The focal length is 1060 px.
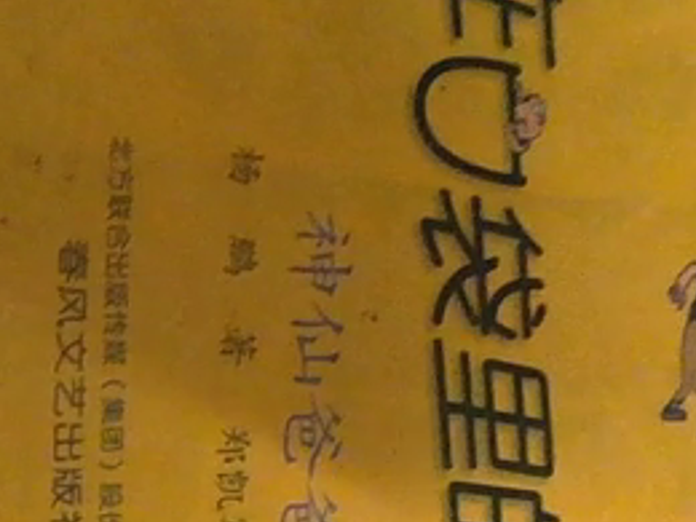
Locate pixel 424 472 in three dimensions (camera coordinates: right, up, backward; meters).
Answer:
(0.008, -0.023, -0.119)

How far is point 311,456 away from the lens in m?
0.111

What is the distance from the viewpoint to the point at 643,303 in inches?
5.35

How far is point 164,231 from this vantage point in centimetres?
10.3

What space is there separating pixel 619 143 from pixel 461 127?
2.3 centimetres

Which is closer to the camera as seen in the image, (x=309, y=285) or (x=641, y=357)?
(x=309, y=285)

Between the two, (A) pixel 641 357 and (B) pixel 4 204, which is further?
(A) pixel 641 357

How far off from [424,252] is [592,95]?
0.031m

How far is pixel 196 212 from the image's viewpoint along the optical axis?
4.14 inches

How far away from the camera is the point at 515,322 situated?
0.412 ft

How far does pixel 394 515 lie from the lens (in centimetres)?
11.7

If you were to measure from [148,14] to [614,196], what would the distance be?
6.1 centimetres

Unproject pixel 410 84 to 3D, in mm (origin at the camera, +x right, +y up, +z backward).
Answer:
(6, 19, -119)

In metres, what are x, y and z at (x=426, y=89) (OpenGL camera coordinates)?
(0.008, 0.019, -0.120)

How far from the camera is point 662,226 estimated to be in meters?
0.138

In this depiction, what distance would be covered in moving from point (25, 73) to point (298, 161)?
3.0 centimetres

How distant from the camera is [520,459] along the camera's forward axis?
12.6cm

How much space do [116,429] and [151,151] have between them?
27 mm

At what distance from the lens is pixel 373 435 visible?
0.115 m

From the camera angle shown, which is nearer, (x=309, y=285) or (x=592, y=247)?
(x=309, y=285)

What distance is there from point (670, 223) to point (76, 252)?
7.6 cm
